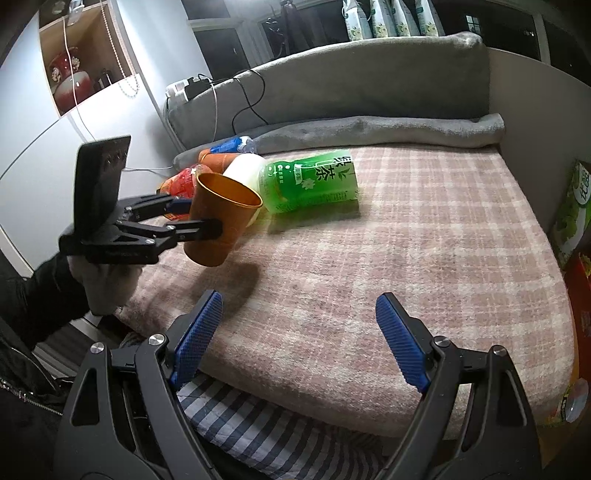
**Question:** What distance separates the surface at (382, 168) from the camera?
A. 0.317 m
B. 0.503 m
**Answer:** A

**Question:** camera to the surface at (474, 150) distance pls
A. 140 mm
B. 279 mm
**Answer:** B

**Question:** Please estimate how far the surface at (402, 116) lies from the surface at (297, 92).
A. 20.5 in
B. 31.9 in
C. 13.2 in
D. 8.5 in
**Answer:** D

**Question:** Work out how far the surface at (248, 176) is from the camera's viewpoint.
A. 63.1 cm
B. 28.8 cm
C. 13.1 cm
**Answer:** B

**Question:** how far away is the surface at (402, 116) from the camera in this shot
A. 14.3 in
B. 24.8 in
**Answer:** A

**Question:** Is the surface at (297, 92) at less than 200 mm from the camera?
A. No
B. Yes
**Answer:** A

